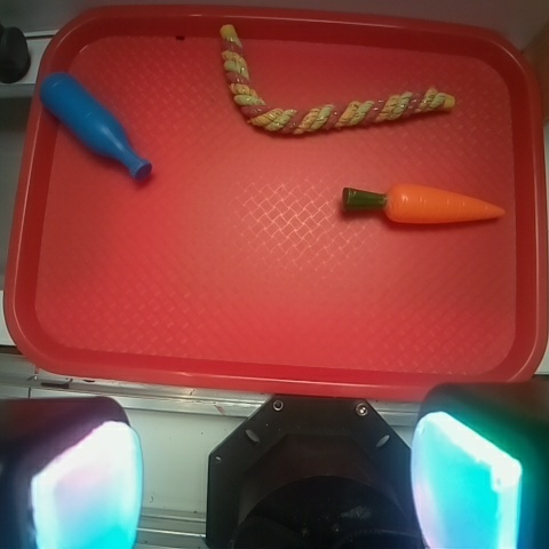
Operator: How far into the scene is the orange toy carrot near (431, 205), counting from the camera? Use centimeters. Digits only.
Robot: 28
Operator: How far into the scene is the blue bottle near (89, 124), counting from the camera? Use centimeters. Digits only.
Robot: 28
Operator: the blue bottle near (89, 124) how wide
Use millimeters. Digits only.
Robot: 33
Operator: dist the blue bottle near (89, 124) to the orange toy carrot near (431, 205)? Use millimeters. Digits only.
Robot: 270
